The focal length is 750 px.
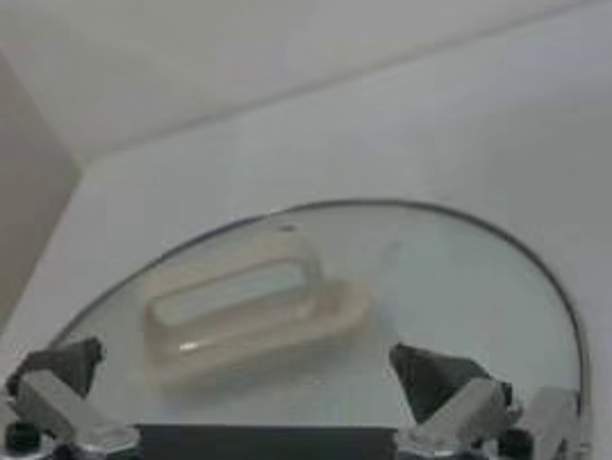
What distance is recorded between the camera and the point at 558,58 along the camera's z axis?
0.54 meters

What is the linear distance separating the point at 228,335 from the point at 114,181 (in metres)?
0.31

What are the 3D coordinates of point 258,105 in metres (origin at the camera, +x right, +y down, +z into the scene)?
(-0.043, -0.108, 0.645)

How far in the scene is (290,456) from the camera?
6.36 inches

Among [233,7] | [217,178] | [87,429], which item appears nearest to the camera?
[87,429]

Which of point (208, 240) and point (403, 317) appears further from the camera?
point (208, 240)

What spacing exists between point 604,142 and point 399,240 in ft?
0.43

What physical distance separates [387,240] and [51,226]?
1.354 ft

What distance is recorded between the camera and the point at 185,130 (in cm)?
64.9

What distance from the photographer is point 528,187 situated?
0.43 m

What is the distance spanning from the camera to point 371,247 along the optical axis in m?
0.41

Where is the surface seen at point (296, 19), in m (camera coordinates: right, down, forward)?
(-0.008, -0.174, 0.610)

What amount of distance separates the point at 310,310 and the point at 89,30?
395mm

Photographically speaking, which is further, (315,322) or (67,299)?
(67,299)

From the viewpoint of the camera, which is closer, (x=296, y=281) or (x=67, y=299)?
(x=296, y=281)

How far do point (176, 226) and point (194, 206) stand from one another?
26mm

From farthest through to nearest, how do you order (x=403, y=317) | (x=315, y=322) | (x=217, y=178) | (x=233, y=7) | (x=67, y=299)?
(x=233, y=7) > (x=217, y=178) > (x=67, y=299) > (x=403, y=317) > (x=315, y=322)

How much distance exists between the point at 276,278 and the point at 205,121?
0.35 m

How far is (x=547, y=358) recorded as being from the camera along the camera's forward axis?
1.048ft

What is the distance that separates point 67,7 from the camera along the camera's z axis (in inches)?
23.65

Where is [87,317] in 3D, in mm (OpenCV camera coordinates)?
(-129, 51, 432)

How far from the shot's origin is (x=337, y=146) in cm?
53.3

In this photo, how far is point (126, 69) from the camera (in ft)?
2.07
